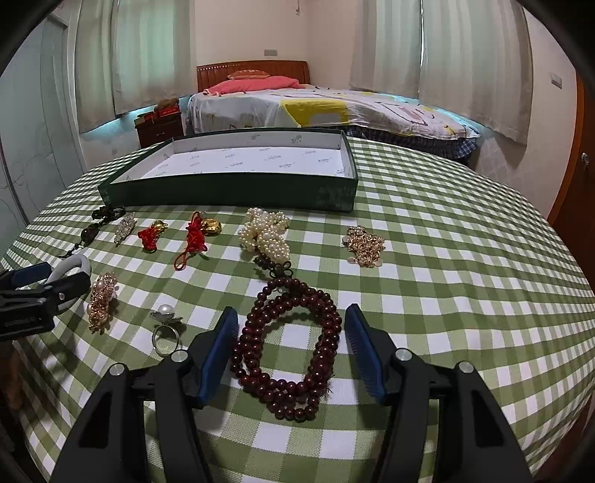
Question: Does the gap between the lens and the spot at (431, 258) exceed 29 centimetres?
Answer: No.

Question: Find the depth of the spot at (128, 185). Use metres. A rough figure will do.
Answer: 0.21 metres.

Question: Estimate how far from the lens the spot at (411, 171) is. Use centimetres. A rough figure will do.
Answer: 30 centimetres.

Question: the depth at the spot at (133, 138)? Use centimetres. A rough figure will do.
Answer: 177 centimetres.

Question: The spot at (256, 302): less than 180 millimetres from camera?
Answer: Yes.

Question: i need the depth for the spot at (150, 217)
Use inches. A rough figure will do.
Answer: 8 inches.

